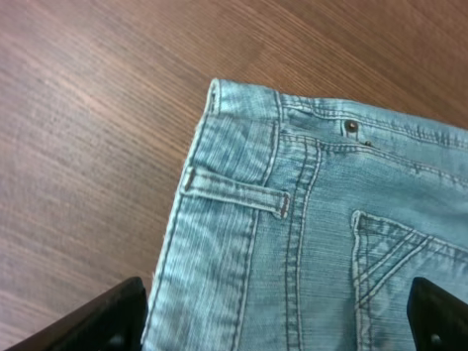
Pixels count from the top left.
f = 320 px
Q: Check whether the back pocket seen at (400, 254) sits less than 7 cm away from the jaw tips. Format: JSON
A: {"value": false}
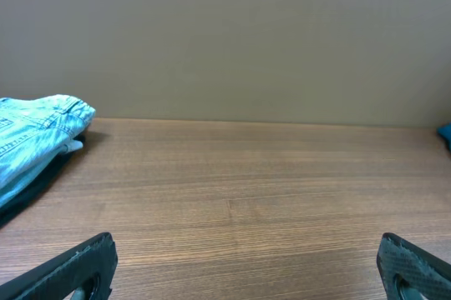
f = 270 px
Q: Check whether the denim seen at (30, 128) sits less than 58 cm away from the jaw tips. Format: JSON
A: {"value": true}
